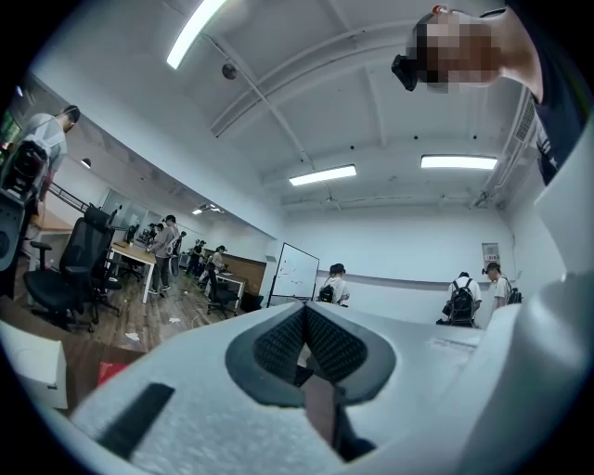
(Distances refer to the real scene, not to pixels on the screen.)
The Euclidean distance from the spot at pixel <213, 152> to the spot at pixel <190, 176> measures 74 centimeters.
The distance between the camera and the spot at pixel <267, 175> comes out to 344 centimeters.
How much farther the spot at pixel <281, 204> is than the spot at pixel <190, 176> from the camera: 203 centimeters.
